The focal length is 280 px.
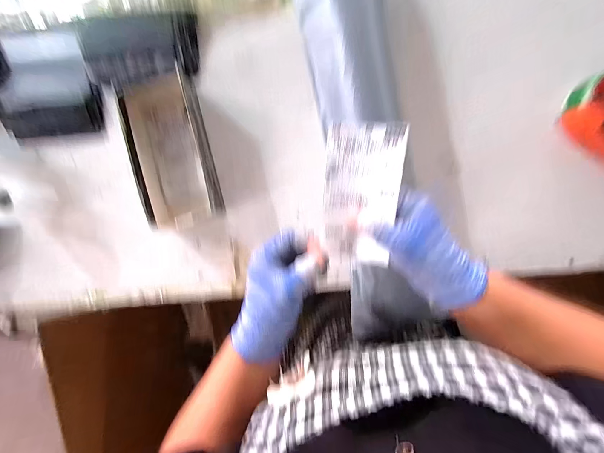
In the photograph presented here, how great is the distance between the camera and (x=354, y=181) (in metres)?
0.290

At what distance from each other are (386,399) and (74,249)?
53.2 centimetres

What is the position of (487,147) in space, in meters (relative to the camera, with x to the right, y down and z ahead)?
(0.299, -0.127, 0.455)

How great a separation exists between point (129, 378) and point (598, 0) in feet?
4.495

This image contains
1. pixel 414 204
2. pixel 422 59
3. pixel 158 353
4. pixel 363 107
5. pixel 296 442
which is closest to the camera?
pixel 296 442

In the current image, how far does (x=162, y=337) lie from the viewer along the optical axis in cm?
105.9

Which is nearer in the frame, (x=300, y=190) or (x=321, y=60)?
(x=321, y=60)

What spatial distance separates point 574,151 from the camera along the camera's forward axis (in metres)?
0.424

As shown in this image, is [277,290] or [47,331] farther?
[47,331]

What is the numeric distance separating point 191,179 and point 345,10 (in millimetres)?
327

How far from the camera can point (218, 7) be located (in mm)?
451

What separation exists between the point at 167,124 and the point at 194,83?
0.256 feet

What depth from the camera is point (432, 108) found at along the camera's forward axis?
42.7cm

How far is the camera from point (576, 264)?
1.383 ft

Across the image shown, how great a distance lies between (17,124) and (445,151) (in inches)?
27.08

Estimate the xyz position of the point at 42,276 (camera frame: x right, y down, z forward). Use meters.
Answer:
(-0.445, 0.085, 0.484)

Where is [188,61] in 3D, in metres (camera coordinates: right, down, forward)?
(-0.178, -0.260, 0.444)

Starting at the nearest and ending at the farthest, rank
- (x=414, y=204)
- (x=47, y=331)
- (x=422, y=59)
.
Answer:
(x=414, y=204), (x=422, y=59), (x=47, y=331)

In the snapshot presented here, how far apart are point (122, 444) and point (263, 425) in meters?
0.988

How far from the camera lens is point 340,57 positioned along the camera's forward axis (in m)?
0.374

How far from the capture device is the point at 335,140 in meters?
0.285

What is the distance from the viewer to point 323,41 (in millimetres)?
380

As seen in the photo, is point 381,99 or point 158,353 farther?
point 158,353
